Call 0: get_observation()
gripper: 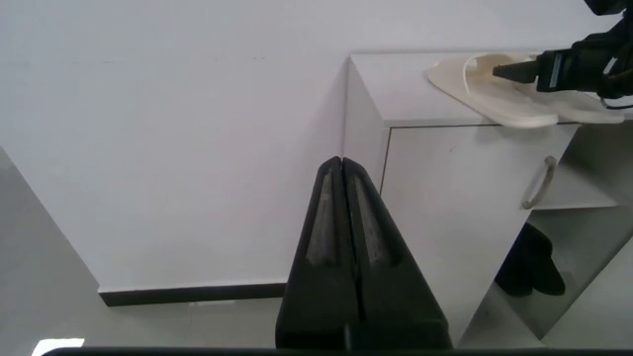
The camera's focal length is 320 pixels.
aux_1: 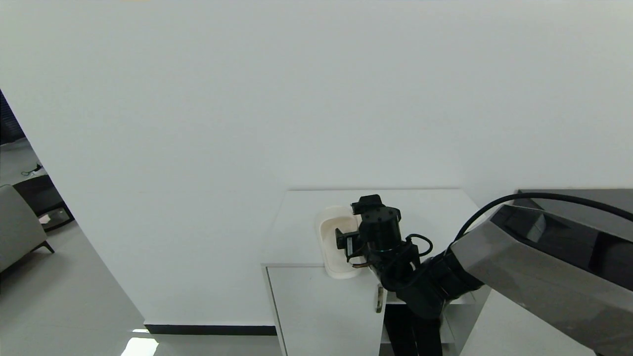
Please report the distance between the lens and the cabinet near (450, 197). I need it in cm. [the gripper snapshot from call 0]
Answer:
48.1
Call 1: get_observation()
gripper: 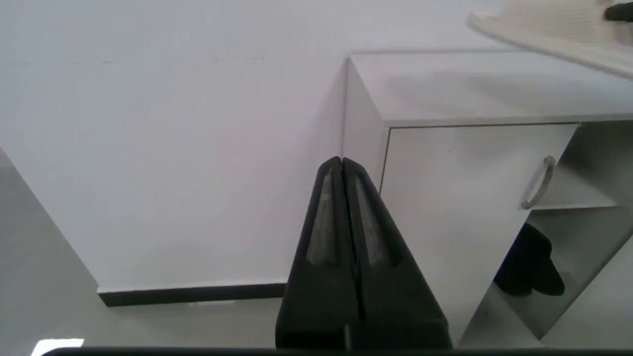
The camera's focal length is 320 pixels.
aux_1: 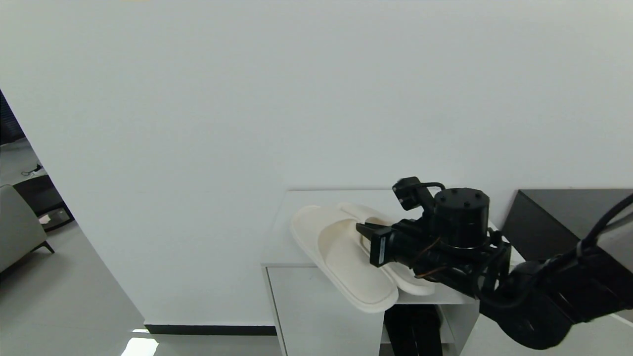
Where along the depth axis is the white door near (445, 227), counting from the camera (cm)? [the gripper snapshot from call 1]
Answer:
52.1
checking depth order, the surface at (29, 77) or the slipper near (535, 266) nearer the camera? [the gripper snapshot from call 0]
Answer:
surface at (29, 77)
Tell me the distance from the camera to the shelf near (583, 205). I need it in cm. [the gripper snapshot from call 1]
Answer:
58.1
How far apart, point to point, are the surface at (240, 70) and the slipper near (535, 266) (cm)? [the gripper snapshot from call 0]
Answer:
75.4
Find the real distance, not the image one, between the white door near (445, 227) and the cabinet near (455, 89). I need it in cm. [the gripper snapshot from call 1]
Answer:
21.7
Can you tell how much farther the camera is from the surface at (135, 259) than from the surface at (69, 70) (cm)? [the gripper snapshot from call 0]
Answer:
31.8
